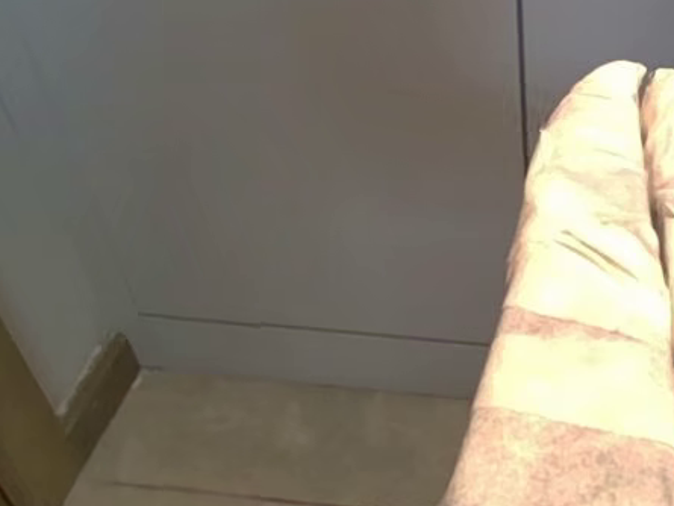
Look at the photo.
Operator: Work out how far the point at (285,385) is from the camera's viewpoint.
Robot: The depth is 1274mm.
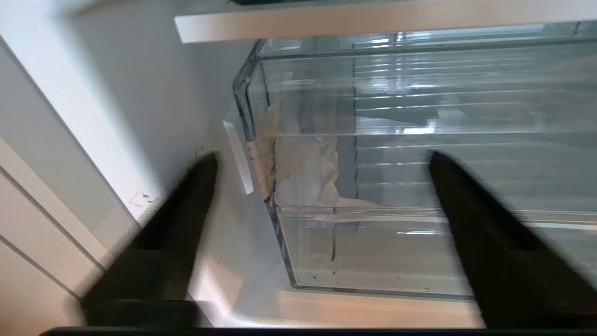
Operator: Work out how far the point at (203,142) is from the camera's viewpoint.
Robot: The depth is 127mm.
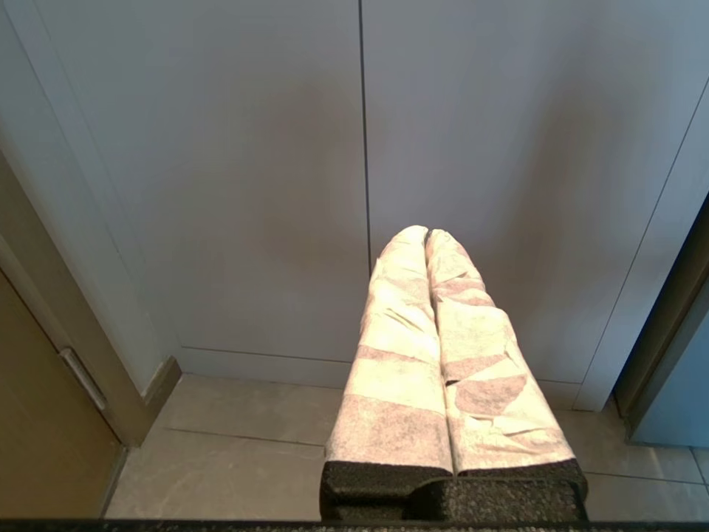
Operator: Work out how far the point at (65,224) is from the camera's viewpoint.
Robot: The depth is 828mm.
